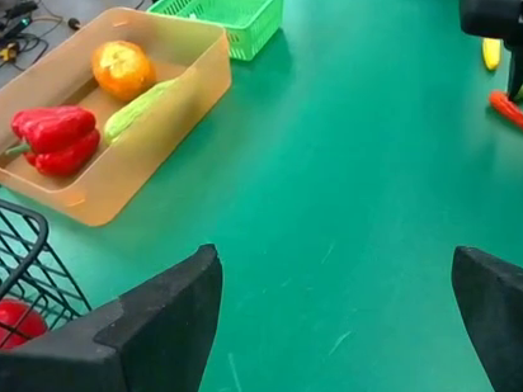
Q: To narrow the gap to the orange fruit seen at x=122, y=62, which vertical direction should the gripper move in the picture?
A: up
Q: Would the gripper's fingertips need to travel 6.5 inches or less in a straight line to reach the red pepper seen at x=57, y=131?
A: no
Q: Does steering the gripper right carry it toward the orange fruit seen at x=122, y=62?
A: no
